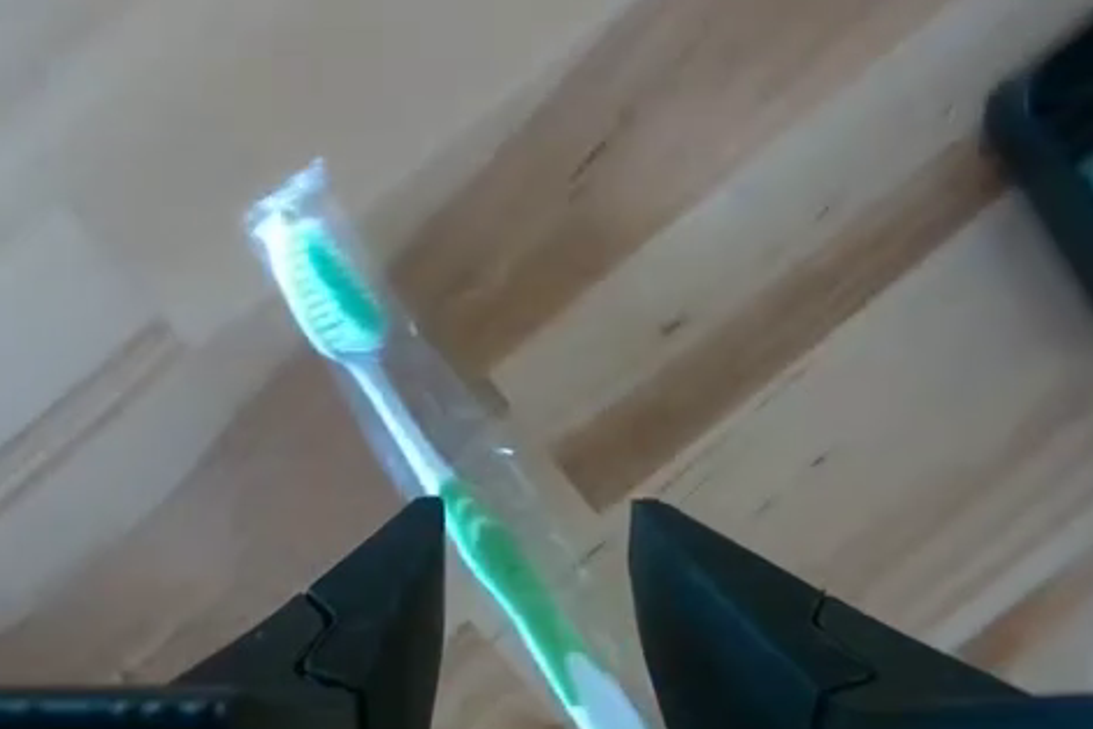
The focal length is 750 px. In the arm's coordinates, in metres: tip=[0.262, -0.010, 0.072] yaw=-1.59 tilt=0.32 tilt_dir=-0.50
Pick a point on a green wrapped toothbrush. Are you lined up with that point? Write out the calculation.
Green wrapped toothbrush: at (414, 426)
Going straight down, the gripper lands at: (459, 468)
Gap right in the picture: about -0.010 m
Gap up in the picture: about 0.011 m
Picture right, in the arm's axes = (cos(yaw), sin(yaw)) = (cos(-1.59), sin(-1.59)) = (-0.019, -1.000)
Picture up, in the arm's axes = (-sin(yaw), cos(yaw)) = (1.000, -0.019)
Move = gap right * picture right + gap up * picture up = -0.010 * (-0.019, -1.000) + 0.011 * (1.000, -0.019) = (0.011, 0.010) m
Goal = tip + move = (0.262, -0.010) + (0.011, 0.010) = (0.273, 0.000) m
Distance to move = sqrt(0.011^2 + 0.010^2) = 0.015 m
Lined up (within 0.02 m)? 0.015 < 0.02, so yes
